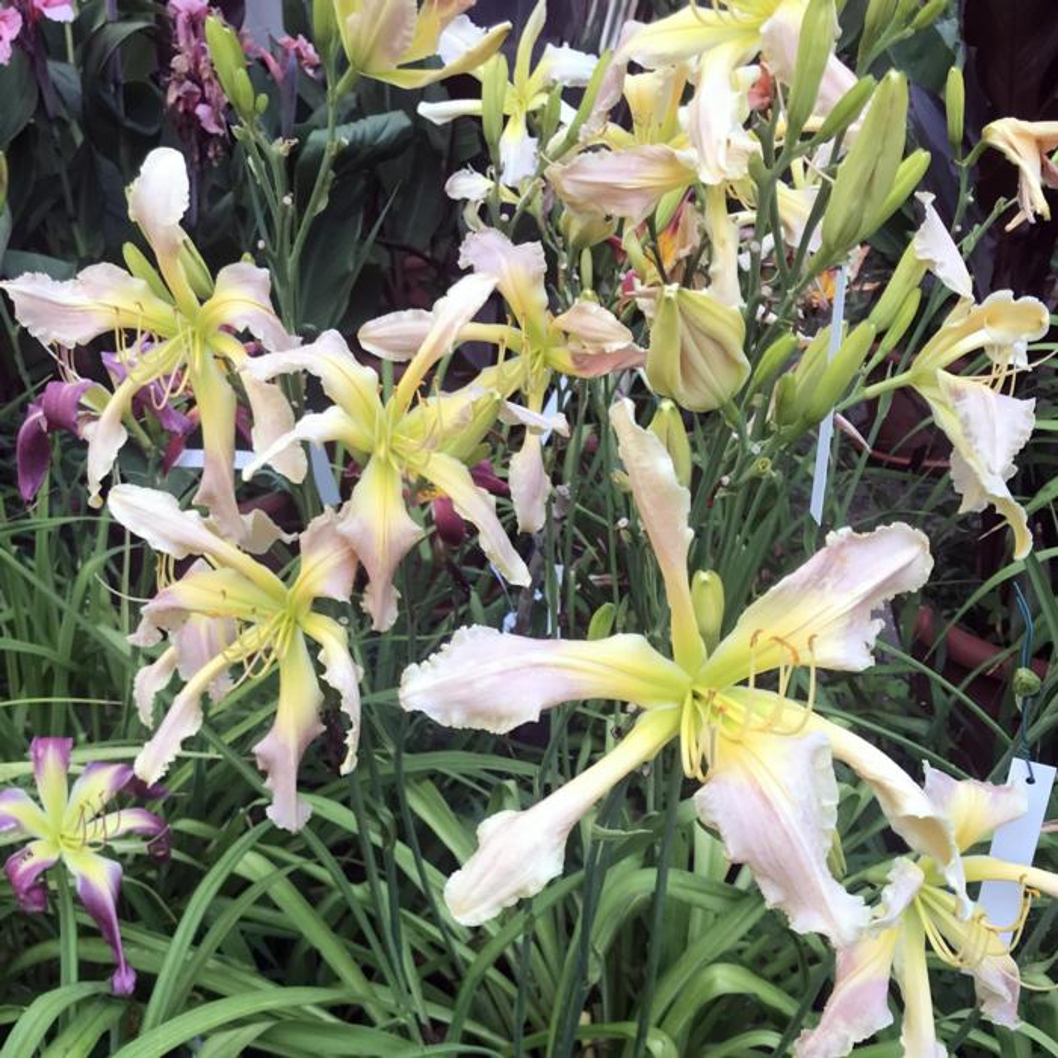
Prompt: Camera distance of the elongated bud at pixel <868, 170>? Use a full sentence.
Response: Looking through the camera, the elongated bud at pixel <868, 170> is about 64.6 centimeters away.

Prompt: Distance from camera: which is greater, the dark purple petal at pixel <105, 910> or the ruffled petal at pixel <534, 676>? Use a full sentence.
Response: Of the pair the dark purple petal at pixel <105, 910> and the ruffled petal at pixel <534, 676>, the one farther out is the dark purple petal.

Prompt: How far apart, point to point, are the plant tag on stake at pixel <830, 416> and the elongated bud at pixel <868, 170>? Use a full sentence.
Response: The direct distance between the plant tag on stake at pixel <830, 416> and the elongated bud at pixel <868, 170> works out to 16.7 centimeters.

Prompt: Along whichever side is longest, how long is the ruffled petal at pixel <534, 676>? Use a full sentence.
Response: In real life, the ruffled petal at pixel <534, 676> is about 10.2 centimeters long.

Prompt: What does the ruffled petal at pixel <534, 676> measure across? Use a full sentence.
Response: The real width of the ruffled petal at pixel <534, 676> is roughly 2.9 centimeters.

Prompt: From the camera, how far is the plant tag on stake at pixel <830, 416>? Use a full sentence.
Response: From the lens, the plant tag on stake at pixel <830, 416> is about 78.9 centimeters away.

